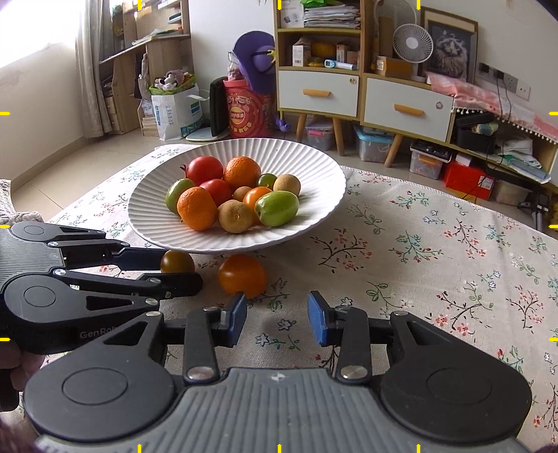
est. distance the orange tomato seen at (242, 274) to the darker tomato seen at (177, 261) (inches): 2.0
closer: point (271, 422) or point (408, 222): point (271, 422)
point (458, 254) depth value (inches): 8.0
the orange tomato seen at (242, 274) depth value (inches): 6.6
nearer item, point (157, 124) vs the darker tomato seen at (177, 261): darker tomato seen at (177, 261)
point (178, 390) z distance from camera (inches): 1.9
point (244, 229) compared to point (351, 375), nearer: point (351, 375)
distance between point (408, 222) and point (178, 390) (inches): 9.8
